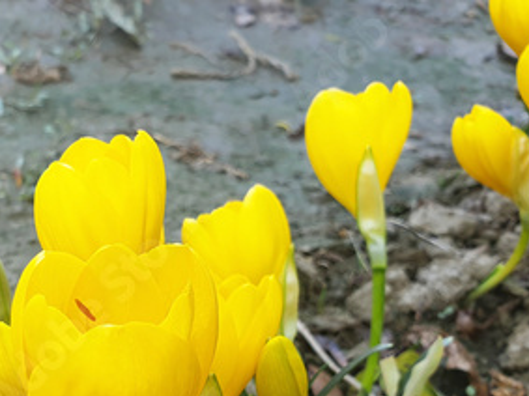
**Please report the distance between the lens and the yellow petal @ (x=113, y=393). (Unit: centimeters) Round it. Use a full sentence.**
The yellow petal @ (x=113, y=393) has a depth from the camera of 21 centimeters.

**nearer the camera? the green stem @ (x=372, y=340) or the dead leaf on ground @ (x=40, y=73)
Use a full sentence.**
From the camera's viewpoint, the closer of the green stem @ (x=372, y=340) and the dead leaf on ground @ (x=40, y=73) is the green stem.

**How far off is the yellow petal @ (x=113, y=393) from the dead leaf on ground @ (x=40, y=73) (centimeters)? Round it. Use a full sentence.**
Measured in 3D, the distance from the dead leaf on ground @ (x=40, y=73) to the yellow petal @ (x=113, y=393) is 33 centimeters.

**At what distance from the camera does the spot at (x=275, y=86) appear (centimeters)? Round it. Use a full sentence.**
In camera coordinates, the spot at (x=275, y=86) has a depth of 53 centimeters.

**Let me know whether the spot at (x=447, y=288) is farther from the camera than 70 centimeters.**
Nope

